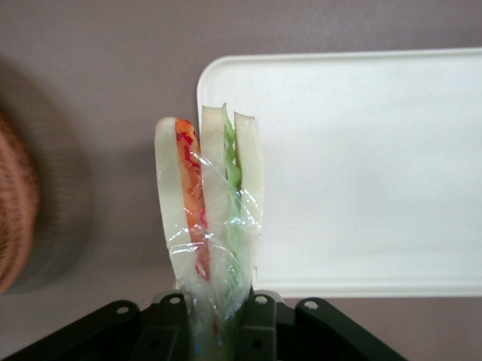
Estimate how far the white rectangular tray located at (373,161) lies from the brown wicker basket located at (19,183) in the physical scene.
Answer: Just about 13.7 in.
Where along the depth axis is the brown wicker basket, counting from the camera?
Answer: The brown wicker basket sits about 10.5 in away.
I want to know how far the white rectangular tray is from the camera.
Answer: Close to 12.1 in.
